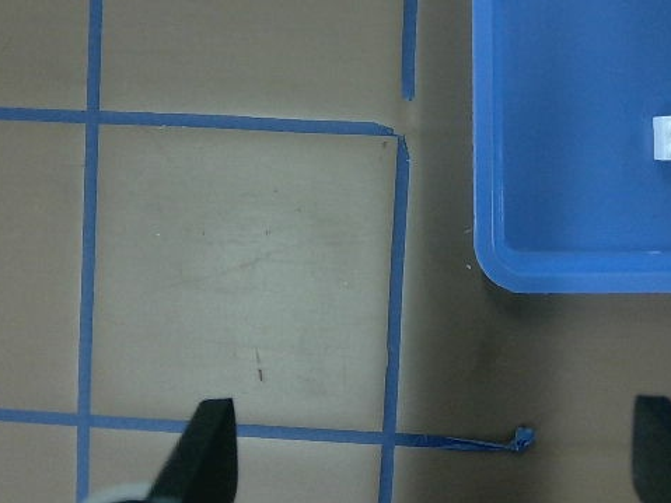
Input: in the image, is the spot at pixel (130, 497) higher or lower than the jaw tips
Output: lower
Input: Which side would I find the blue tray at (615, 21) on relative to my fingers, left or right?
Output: right
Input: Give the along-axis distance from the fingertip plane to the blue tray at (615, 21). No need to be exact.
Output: 34cm
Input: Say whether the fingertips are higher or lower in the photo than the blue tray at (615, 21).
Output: lower
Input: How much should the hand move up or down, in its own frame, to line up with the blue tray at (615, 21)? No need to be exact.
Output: up by 13cm
